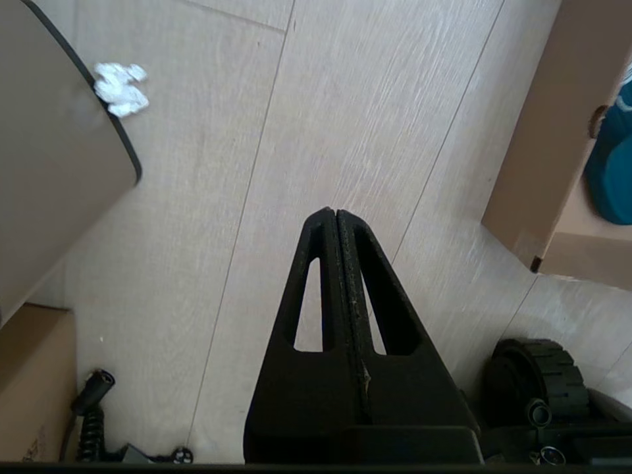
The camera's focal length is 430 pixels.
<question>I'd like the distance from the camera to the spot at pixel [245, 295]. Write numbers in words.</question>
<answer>Fifty-eight centimetres</answer>
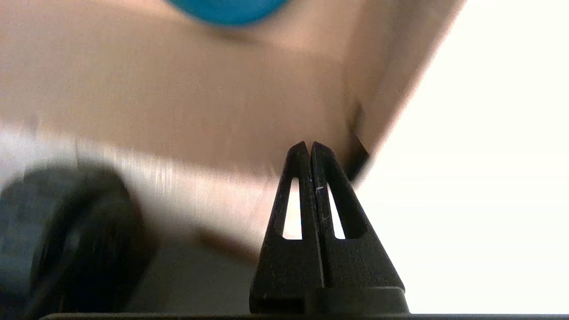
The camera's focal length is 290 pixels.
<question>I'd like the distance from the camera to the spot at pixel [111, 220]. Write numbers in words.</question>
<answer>Twenty-nine centimetres</answer>
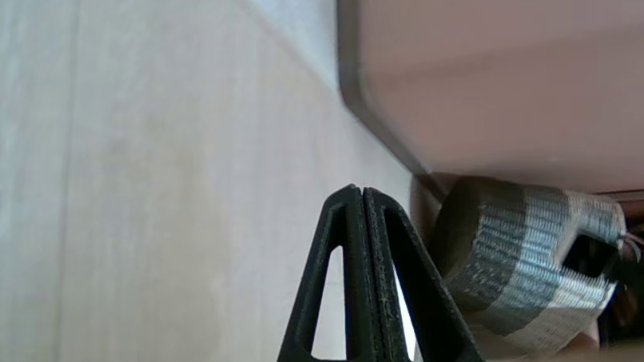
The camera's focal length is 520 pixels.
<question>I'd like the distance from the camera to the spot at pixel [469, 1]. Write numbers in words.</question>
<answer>Sixty centimetres</answer>
